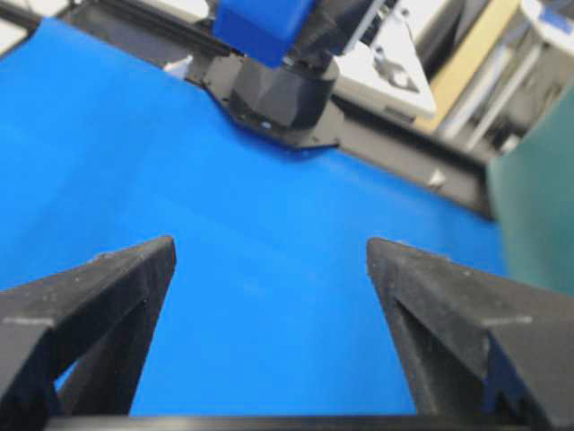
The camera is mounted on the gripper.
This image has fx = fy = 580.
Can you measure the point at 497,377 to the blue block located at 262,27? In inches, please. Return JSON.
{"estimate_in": 9.0}
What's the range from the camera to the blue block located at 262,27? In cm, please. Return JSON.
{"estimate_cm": 27.7}
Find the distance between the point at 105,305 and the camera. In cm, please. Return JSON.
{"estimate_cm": 10.5}
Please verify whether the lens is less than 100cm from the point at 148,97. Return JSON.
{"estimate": true}
